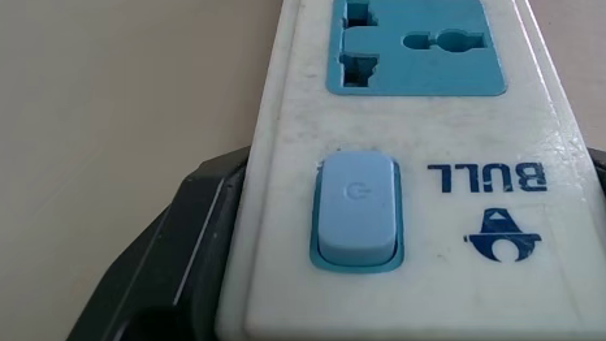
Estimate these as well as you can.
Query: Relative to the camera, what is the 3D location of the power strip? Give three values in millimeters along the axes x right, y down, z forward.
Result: (9, 18, 68)
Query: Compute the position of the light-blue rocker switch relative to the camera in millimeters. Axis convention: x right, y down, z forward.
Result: (0, 12, 70)
